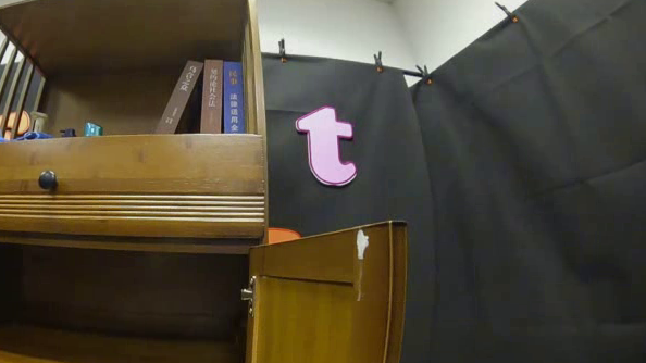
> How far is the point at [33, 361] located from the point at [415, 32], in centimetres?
Approx. 243.6 cm
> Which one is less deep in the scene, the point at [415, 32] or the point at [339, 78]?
The point at [339, 78]
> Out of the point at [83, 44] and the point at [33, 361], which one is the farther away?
The point at [83, 44]
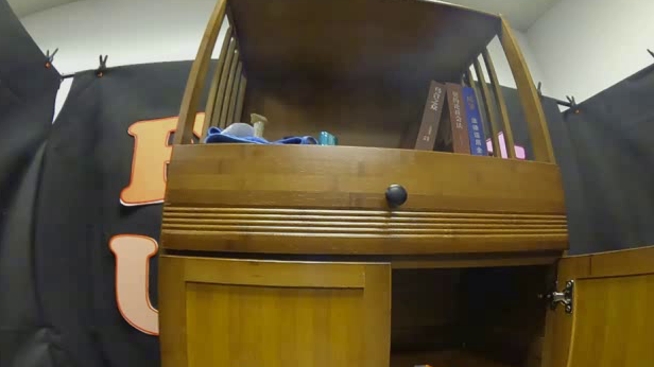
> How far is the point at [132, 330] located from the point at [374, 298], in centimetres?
Approx. 79.3 cm
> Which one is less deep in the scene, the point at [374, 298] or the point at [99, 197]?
The point at [374, 298]
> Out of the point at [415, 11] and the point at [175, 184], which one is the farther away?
The point at [415, 11]
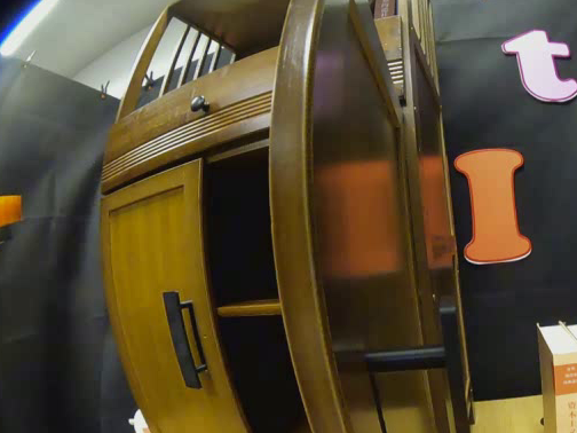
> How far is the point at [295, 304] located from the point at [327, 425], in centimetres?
Approx. 5.3 cm
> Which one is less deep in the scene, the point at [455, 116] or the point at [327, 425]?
The point at [327, 425]
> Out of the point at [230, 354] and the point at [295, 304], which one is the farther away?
The point at [230, 354]
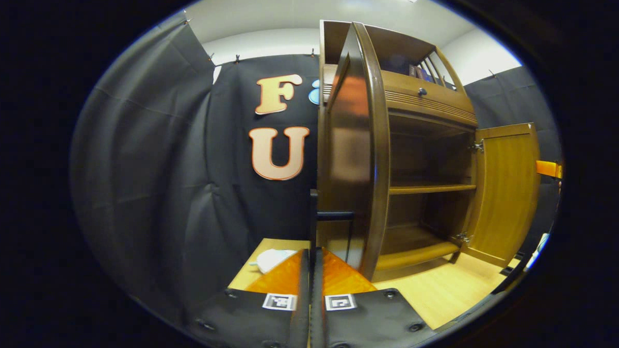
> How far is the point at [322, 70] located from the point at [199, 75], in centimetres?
Approx. 82.8 cm
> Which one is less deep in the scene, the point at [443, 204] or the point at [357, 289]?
The point at [357, 289]
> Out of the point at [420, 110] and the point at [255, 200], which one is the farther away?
The point at [255, 200]
